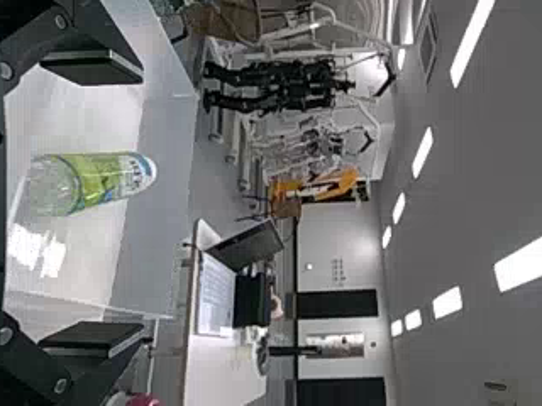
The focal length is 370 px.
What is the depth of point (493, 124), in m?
3.527
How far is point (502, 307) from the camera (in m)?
3.421
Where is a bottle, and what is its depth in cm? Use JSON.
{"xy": [80, 181], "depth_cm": 32.7}
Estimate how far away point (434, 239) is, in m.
5.306
